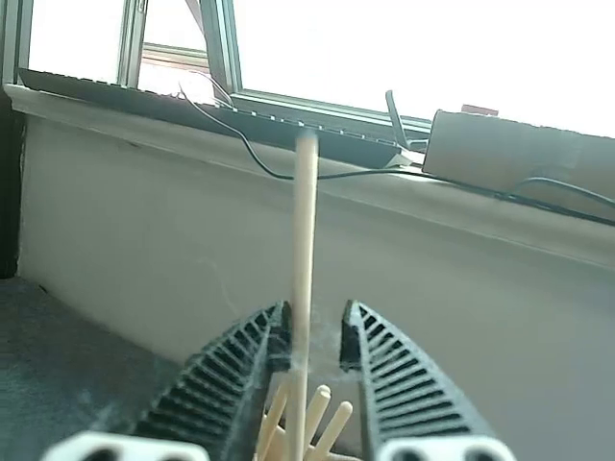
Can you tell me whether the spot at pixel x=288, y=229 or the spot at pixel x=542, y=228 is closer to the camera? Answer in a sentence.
The spot at pixel x=542, y=228 is closest.
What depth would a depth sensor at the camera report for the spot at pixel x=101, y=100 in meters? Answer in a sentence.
It's 0.446 metres away.
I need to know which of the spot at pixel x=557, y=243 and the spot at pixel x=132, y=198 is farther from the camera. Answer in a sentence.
The spot at pixel x=132, y=198 is more distant.
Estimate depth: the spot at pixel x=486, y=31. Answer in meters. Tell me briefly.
Around 0.643 metres.
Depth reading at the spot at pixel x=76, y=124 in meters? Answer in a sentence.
It's 0.484 metres away.
